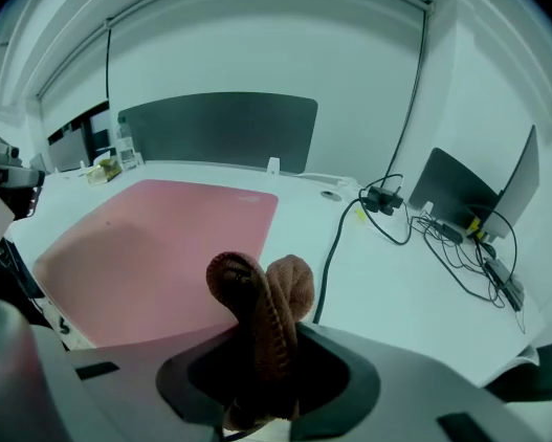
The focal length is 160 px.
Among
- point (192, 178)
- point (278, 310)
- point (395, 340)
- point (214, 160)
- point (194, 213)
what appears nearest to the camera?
point (278, 310)

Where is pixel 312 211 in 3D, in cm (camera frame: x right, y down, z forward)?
(8.5, -2.4, 36.3)

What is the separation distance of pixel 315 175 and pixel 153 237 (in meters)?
0.474

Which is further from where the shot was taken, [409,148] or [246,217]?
[409,148]

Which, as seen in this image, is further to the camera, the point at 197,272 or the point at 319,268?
the point at 319,268

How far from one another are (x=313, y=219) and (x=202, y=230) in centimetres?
22.1

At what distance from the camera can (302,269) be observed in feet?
0.342

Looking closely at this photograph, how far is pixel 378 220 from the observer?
1.136 ft

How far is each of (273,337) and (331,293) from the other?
0.142 meters

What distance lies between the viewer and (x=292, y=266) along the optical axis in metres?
0.103

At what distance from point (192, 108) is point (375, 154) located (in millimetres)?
799

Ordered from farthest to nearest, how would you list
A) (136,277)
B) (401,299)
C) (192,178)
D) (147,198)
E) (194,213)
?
(192,178), (147,198), (194,213), (401,299), (136,277)

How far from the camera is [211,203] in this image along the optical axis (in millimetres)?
333

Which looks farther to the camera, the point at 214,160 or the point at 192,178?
the point at 214,160

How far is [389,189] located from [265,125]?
645mm

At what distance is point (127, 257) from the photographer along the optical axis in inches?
7.24

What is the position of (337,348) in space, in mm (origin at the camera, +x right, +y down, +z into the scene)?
(30, 60, 58)

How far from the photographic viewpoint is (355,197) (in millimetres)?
422

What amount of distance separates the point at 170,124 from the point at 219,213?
1.563 feet

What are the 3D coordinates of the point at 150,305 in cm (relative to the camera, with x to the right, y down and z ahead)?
(-14.6, 9.4, 13.8)

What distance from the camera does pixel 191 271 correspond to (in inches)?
7.35

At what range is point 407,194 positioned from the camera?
0.564m

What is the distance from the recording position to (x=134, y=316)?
121 millimetres
